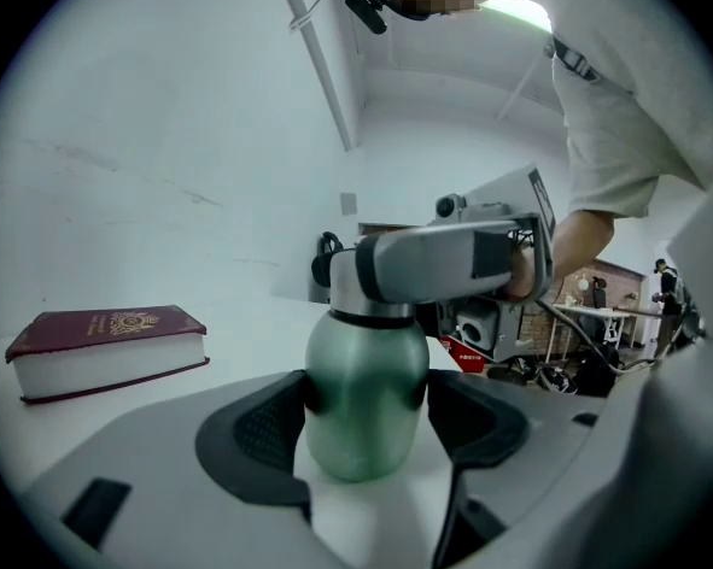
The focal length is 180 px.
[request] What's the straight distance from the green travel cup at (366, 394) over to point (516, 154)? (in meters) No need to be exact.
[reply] roughly 2.94 meters
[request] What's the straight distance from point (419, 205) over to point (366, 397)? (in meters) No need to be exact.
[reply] roughly 1.95 meters
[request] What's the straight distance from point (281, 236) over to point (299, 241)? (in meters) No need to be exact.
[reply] roughly 0.19 meters
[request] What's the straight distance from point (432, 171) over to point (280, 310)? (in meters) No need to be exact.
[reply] roughly 2.00 meters
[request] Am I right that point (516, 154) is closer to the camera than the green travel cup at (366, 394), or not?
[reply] nope
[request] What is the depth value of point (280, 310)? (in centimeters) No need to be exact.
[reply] About 52 centimeters from the camera.
